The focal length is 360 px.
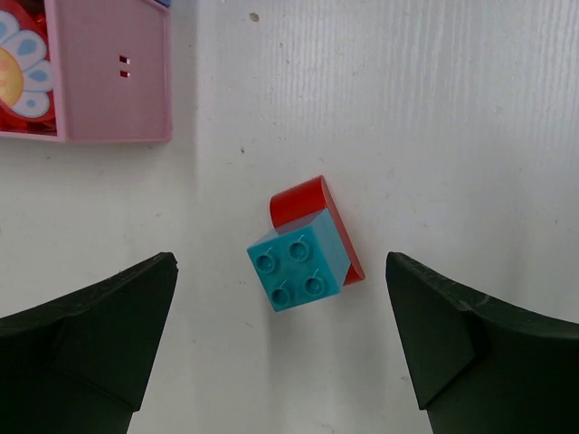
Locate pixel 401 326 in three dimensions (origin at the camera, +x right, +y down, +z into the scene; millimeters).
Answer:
(41, 39, 132)

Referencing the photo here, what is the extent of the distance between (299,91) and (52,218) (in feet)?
0.665

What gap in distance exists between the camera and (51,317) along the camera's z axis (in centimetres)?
8.1

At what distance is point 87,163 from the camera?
0.237 metres

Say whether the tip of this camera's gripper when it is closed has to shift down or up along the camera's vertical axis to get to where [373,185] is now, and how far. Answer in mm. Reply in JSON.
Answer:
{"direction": "up", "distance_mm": 35}

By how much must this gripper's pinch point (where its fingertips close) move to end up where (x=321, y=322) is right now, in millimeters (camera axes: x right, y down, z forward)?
(24, 44, 64)

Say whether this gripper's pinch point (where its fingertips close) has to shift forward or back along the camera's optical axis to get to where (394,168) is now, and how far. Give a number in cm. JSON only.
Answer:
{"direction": "forward", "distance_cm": 3.4}

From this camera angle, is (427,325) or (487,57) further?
(487,57)

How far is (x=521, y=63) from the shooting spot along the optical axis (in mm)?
158

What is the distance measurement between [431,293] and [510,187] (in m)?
0.102

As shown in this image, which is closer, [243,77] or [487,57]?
[487,57]

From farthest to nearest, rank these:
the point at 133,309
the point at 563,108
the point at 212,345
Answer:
1. the point at 212,345
2. the point at 563,108
3. the point at 133,309

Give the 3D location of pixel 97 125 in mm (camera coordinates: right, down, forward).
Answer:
(-89, -44, 161)

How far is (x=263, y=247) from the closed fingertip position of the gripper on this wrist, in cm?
0.8

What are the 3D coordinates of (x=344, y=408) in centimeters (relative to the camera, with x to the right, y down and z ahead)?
(3.3, 11.8, 22.2)

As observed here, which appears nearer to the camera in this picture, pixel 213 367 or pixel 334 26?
pixel 334 26

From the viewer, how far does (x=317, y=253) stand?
14.6cm

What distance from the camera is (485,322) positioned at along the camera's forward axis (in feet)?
0.245

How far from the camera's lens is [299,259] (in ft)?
0.479

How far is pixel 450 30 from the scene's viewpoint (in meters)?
0.163

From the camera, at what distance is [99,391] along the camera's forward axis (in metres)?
0.093

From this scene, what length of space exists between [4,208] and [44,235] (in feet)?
0.135

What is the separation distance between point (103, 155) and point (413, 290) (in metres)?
0.211

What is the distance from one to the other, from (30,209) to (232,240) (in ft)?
0.540

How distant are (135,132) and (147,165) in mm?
40

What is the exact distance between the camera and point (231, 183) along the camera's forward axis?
21.0cm

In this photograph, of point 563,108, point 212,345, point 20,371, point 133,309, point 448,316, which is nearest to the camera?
point 20,371
